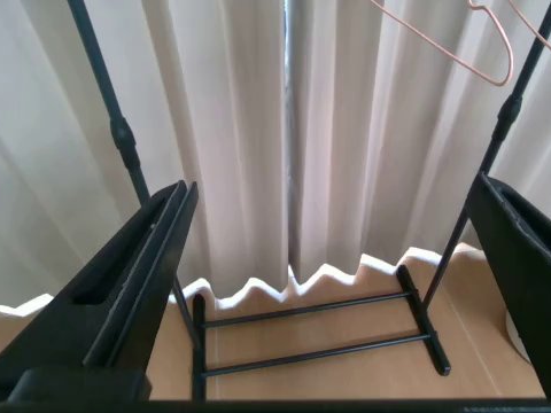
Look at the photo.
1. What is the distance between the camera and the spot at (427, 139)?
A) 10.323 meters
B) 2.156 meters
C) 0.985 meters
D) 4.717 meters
C)
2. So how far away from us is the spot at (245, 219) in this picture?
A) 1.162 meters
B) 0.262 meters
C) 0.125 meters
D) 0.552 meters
A)
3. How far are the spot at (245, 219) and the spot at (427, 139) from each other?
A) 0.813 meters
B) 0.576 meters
B)
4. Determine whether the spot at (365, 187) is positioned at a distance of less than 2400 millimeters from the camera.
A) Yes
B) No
A)
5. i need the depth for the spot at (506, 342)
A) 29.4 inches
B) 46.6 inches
B)
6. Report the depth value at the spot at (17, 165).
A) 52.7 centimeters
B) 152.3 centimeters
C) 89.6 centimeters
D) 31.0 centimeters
C)
